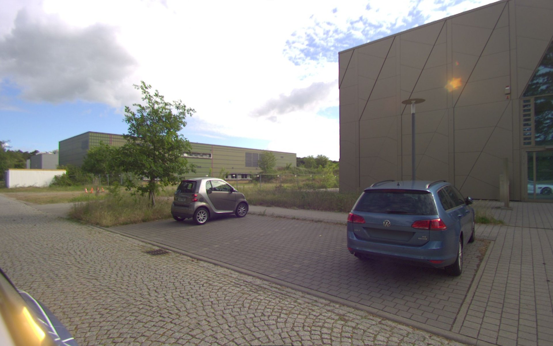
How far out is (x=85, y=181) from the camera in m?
41.9

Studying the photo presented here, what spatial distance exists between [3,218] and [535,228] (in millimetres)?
18728

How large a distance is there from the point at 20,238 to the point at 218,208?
5.46 m

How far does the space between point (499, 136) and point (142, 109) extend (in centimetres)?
1718

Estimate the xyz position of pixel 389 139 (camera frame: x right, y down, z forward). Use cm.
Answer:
(735, -199, 1799)

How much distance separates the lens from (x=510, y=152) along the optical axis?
46.3ft

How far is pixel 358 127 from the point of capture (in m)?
19.4

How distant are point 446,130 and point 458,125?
2.02 feet

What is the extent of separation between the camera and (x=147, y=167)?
457 inches

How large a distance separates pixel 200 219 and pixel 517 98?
621 inches

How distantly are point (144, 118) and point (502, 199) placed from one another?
17.5m

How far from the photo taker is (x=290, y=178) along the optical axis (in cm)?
7278

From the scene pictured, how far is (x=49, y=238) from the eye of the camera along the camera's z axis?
768 centimetres

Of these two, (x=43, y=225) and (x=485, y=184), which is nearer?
(x=43, y=225)

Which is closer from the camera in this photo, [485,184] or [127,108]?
[127,108]

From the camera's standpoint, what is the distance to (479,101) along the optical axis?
49.2 ft

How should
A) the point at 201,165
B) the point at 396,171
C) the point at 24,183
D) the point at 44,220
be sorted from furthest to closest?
the point at 201,165 > the point at 24,183 > the point at 396,171 > the point at 44,220

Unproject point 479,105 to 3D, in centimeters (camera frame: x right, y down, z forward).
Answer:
(1081, -337, 1499)

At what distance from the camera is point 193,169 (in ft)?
47.4

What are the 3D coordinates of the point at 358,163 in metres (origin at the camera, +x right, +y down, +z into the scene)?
(5.81, -0.57, 19.33)

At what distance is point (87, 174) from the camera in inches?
1734

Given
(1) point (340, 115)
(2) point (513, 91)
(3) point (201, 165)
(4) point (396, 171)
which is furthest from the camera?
(3) point (201, 165)

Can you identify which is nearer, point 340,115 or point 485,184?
point 485,184
